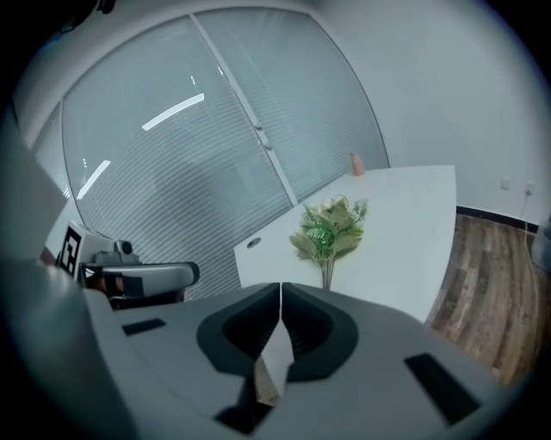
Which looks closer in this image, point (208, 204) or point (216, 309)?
point (216, 309)

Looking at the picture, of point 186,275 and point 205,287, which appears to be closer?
point 186,275

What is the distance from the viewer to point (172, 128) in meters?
0.427

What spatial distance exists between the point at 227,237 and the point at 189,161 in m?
0.401

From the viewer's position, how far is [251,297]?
7.7 centimetres

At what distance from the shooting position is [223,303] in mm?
69

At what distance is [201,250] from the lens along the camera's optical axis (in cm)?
57.6

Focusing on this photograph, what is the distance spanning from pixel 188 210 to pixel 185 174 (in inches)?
6.64

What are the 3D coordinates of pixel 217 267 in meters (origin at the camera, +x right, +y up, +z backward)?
(-0.311, -0.258, -0.615)

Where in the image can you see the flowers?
[329, 229]

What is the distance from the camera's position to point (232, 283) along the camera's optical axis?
654 mm

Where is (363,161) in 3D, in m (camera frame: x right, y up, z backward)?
(0.694, 0.459, -0.888)

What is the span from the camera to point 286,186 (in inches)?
26.56

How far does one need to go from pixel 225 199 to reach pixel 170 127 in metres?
0.442

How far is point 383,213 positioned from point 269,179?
1.671 ft

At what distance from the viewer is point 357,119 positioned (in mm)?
801

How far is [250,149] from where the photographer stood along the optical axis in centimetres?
58.0
